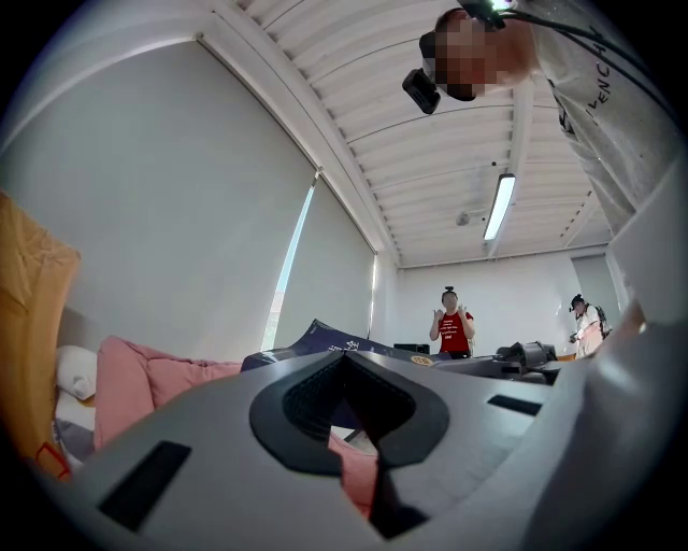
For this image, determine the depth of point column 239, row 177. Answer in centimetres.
approx. 77.7cm

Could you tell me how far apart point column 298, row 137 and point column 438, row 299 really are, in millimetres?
approx. 3360mm

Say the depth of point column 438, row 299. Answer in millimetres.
approx. 2905mm

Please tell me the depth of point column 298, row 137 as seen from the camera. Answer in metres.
approx. 1.189m

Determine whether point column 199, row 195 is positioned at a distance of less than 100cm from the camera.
yes

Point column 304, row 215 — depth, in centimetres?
approx. 128.5cm

